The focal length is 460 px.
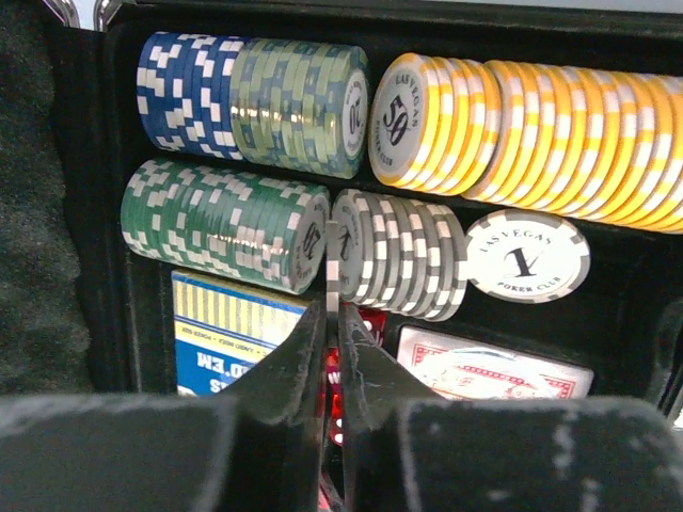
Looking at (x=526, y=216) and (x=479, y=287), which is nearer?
(x=526, y=216)

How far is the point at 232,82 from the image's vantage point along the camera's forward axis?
13.5 centimetres

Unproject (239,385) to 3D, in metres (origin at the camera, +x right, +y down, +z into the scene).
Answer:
(-0.019, 0.024, 0.084)

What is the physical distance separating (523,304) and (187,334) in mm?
137

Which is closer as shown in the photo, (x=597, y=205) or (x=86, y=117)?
(x=597, y=205)

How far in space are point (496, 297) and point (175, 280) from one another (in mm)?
128

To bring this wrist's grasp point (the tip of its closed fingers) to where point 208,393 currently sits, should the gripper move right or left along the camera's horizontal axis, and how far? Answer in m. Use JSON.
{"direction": "left", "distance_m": 0.018}

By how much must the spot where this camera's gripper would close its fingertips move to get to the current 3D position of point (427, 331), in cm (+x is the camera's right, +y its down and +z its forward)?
(3.5, 0.9, 1.6)

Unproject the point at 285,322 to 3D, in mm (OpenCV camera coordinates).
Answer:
(-15, 18, 121)

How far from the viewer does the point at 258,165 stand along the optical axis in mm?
165

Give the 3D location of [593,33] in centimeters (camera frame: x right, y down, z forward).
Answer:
(6.2, -5.5, 11.3)

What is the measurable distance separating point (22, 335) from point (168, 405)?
0.174 meters

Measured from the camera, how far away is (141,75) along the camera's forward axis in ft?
0.469

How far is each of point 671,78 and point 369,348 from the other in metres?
0.099

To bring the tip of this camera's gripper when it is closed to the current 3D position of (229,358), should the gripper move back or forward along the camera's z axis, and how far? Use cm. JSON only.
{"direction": "forward", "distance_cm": 4.6}

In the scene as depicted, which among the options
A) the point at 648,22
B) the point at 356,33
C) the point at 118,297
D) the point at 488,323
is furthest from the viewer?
the point at 118,297

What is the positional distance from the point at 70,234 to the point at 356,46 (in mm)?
132

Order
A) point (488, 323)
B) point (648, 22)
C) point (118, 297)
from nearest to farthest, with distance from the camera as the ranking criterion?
point (648, 22) < point (488, 323) < point (118, 297)

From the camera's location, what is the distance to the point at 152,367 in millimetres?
202

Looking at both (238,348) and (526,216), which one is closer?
(526,216)

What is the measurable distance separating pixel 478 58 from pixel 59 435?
0.133m

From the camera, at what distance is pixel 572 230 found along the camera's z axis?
0.442 feet

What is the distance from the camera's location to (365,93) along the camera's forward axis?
0.148m

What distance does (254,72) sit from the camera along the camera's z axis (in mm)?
133

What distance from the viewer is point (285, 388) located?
0.276 feet

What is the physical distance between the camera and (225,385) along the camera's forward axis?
81 millimetres

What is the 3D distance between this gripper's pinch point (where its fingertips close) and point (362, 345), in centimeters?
4.4
